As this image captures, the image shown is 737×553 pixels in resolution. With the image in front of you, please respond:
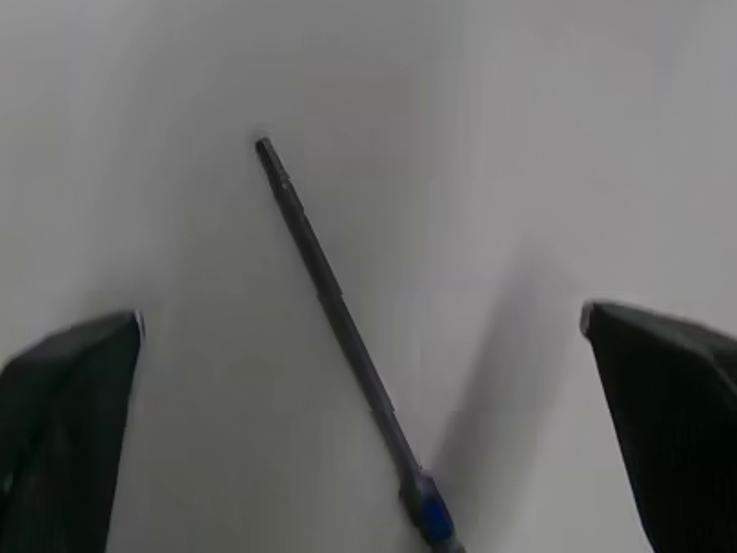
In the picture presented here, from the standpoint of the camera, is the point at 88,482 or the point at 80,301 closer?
the point at 88,482

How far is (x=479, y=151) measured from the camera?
0.139 meters

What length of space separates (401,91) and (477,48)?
0.059ft

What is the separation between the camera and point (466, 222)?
13.9 cm

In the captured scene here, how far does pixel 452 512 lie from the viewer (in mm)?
139

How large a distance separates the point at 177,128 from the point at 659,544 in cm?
9.0

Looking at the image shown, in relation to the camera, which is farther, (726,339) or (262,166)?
(262,166)

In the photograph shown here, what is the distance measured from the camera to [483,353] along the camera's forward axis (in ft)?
0.465

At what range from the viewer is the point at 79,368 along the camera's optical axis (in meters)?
0.076

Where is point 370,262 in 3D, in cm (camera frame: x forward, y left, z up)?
(13.3, 0.0, 0.2)

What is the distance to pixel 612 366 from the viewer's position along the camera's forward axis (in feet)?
0.324

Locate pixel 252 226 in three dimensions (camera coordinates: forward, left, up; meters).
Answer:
(0.124, 0.020, 0.009)

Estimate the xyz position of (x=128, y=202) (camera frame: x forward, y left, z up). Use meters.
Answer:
(0.115, 0.039, 0.012)

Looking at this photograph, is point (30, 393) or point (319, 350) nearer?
point (30, 393)

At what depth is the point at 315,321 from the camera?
0.129 meters

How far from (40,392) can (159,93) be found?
62mm

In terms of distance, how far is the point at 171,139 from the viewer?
11.7cm

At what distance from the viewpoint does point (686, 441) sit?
8.0cm

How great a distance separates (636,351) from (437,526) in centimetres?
6.1

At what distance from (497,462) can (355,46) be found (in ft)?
0.271

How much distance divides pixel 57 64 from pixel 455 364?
88 millimetres
